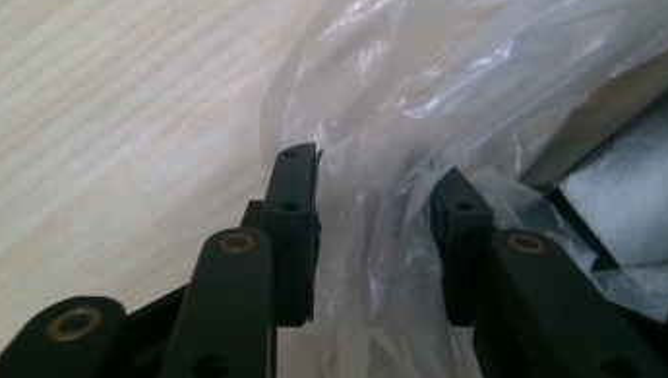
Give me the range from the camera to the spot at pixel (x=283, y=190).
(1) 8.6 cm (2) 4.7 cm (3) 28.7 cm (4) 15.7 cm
(1)
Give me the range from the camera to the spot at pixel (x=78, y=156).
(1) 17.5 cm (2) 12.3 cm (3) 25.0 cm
(2)
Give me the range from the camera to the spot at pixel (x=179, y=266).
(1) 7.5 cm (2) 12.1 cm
(2)
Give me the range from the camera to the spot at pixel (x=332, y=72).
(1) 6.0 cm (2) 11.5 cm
(2)
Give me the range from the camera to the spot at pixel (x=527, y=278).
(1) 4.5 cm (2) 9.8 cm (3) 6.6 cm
(3)
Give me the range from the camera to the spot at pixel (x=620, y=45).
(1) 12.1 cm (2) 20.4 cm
(1)
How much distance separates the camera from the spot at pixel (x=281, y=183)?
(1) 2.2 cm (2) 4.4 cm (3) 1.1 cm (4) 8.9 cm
(4)
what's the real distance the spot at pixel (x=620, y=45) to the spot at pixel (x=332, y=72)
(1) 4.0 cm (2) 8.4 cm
(2)
